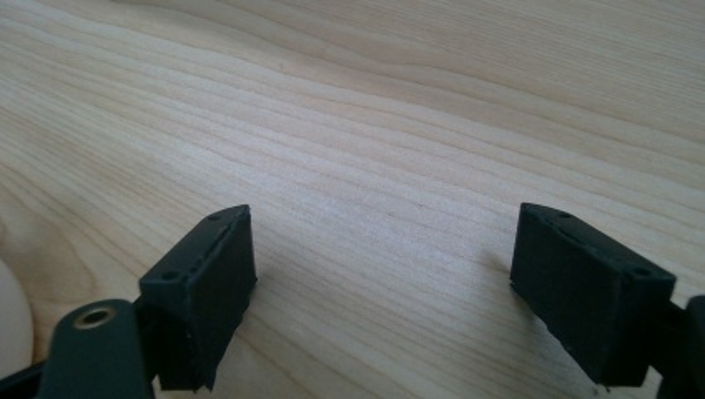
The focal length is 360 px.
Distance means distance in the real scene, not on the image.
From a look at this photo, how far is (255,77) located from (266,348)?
0.10m

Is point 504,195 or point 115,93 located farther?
point 115,93

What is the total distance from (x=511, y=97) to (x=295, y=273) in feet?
0.34

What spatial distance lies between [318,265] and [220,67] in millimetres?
95

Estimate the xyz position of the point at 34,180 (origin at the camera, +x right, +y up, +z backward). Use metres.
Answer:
(-0.107, 0.006, -0.121)

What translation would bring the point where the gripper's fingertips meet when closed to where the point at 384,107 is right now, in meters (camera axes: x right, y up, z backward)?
(0.004, 0.041, -0.024)

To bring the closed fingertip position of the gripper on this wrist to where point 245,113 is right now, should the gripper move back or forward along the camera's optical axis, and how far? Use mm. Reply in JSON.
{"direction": "forward", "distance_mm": 23}

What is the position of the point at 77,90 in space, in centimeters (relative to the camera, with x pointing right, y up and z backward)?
(-10.9, 4.3, -14.2)

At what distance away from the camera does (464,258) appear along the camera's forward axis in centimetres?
10.7

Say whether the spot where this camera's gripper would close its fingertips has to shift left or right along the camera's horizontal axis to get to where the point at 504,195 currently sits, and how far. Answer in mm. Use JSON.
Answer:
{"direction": "right", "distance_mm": 41}

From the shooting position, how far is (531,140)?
12.9cm

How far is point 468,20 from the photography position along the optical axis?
16.2 centimetres

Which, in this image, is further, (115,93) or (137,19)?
(137,19)

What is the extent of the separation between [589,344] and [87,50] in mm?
202

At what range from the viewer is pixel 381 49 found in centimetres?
15.3

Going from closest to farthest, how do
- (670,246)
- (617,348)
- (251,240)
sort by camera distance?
(617,348), (251,240), (670,246)

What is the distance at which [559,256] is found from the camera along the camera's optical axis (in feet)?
0.24

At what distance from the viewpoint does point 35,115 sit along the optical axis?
5.33 inches

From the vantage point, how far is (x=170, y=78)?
0.475ft

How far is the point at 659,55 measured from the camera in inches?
5.90

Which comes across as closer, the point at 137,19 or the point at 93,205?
the point at 93,205

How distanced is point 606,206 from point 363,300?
0.08 metres

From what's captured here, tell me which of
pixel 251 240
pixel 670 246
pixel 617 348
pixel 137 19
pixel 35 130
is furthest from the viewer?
pixel 137 19

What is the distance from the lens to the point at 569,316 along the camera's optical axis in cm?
7.2

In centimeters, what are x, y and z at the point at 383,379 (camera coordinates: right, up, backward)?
(0.8, -4.6, -9.1)

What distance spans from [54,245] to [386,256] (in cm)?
10.1

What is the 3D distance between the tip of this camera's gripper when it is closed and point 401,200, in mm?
11
